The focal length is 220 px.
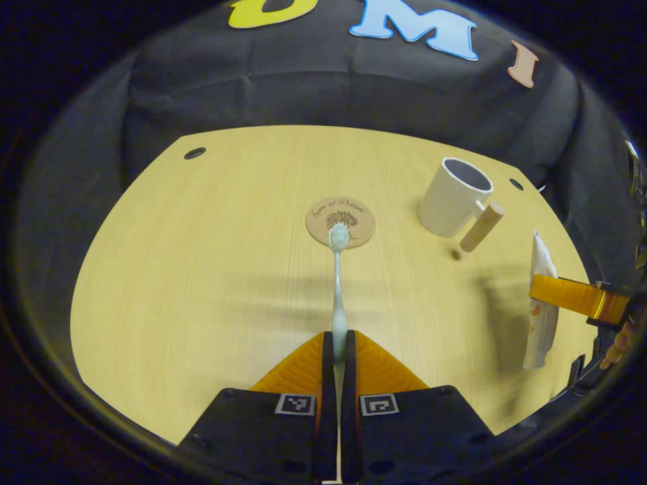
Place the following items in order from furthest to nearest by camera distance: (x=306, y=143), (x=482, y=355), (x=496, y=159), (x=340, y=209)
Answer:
(x=496, y=159) > (x=306, y=143) > (x=340, y=209) > (x=482, y=355)

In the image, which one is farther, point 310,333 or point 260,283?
point 260,283

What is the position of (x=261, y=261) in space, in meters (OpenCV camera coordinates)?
(-0.080, 0.027, 0.270)

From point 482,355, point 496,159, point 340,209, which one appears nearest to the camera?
point 482,355

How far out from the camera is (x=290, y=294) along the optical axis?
24.4cm

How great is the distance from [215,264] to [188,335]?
11.4cm

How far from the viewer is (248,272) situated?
259mm

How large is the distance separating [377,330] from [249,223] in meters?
0.241

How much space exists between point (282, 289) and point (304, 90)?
2.081 ft

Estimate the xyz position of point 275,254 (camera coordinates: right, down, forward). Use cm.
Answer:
(-6.3, 1.7, 27.8)

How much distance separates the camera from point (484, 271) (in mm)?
263

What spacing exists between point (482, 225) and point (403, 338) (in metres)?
0.183

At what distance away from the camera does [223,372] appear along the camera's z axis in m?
0.178

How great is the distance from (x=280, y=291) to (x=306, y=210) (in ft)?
0.492

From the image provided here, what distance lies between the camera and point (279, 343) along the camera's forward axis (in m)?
0.206

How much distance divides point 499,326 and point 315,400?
0.296 metres

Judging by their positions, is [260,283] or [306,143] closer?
[260,283]

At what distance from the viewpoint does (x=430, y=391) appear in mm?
60

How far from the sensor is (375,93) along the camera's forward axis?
487 mm

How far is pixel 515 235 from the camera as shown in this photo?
0.313m

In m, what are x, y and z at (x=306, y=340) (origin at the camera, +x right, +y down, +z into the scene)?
(-0.020, 0.119, 0.210)

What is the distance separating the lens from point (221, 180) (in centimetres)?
37.6
